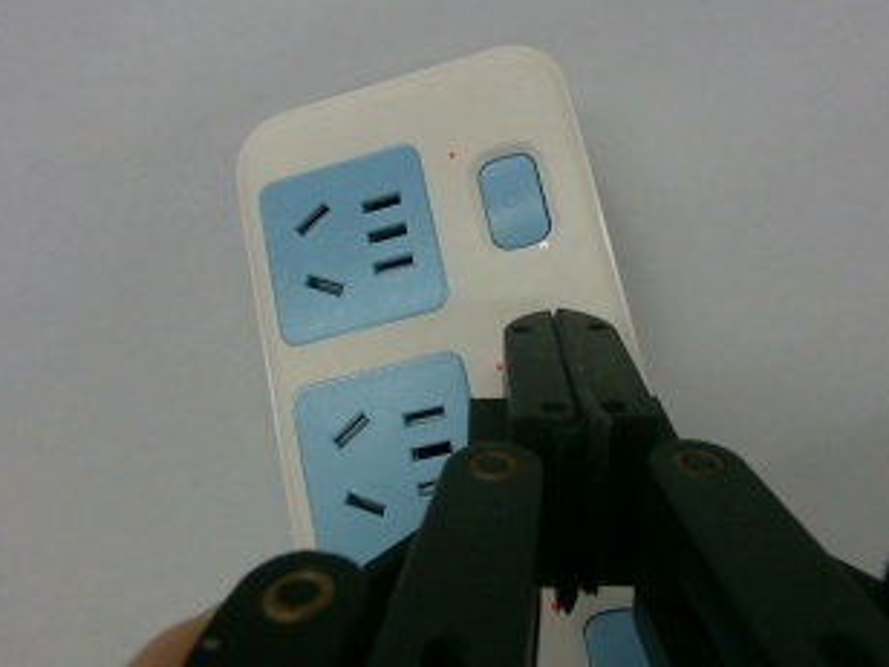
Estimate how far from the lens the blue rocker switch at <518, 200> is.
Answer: 4.7 inches
